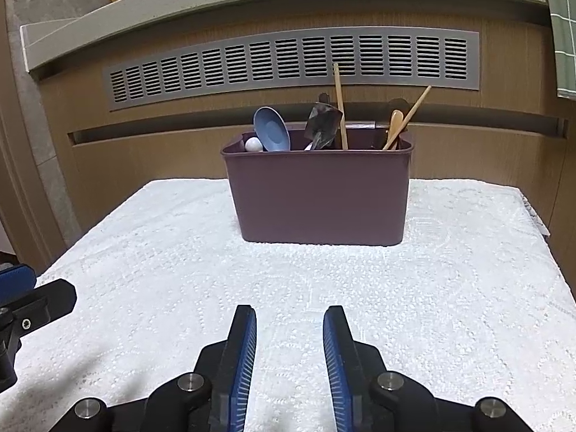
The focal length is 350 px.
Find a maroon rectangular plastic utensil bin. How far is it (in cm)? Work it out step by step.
Position in the image: (298, 197)
Opposite edges: (229, 183), (407, 187)
Size in the image = √((407 − 229)² + (187 − 183)²) = 178 px
Physical size ≈ 17.8 cm
Depth = focal length × physical size ÷ size in the image = 350 × 17.8 ÷ 178 = 35.0 cm
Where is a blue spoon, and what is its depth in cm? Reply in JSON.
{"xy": [270, 129], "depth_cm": 38.1}
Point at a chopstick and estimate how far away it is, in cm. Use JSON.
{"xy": [389, 141], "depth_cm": 33.9}
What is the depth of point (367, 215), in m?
0.34
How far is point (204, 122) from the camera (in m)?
0.52
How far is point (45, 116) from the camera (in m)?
0.57
